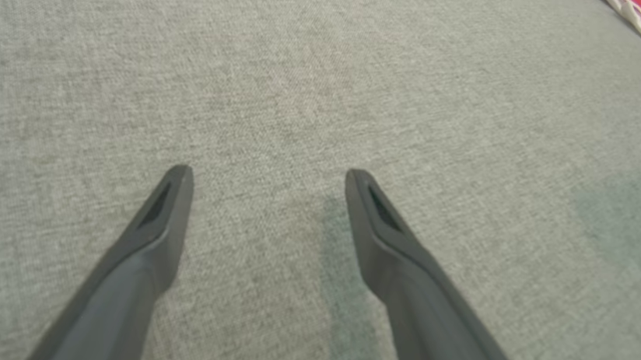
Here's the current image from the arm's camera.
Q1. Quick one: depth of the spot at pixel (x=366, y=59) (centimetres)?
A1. 15

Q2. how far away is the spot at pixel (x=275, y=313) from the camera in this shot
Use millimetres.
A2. 88

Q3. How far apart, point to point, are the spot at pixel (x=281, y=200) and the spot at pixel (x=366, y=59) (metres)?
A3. 0.08

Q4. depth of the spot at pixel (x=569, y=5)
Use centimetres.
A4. 29

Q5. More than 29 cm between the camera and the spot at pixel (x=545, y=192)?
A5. no

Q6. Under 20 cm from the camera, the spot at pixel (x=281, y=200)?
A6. yes

